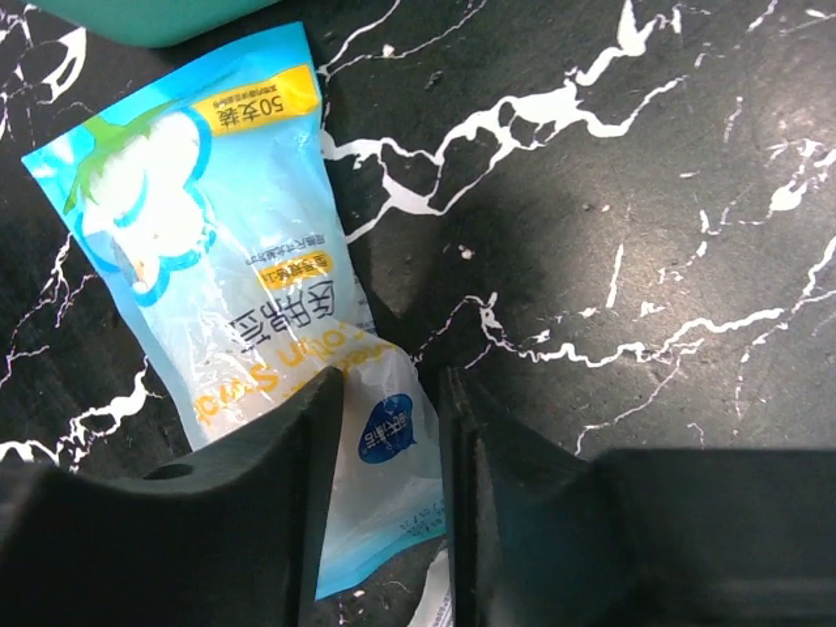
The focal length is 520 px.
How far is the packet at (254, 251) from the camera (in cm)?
15.1
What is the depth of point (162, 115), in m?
0.14
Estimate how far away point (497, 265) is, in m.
0.15
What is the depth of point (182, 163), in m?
0.14
